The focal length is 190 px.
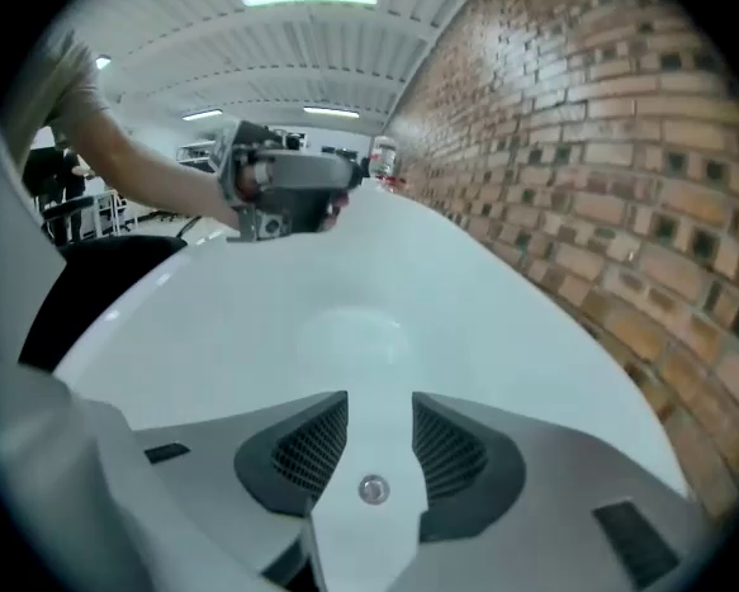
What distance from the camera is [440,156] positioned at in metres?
0.913

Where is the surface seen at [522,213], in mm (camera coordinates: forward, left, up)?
(398, -403, 221)

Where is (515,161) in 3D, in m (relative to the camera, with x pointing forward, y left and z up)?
(0.410, -0.426, 0.402)

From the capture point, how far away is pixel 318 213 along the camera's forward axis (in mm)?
221

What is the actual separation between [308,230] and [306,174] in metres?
0.084

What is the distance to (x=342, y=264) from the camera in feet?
2.676

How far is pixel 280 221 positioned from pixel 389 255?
2.146 feet

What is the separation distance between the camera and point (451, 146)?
2.572 ft

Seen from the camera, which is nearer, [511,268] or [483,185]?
[511,268]

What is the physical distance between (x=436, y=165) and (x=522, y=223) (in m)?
0.796

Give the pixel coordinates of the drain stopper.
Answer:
(373,488)

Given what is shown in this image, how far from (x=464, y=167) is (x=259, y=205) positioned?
844 millimetres

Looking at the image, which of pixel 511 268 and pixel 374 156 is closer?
pixel 511 268

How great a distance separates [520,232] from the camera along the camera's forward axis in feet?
1.339

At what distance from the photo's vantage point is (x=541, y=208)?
339 mm

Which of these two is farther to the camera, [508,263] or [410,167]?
[410,167]

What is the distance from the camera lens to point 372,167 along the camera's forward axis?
175.4cm

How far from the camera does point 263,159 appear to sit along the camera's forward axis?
6.03 inches
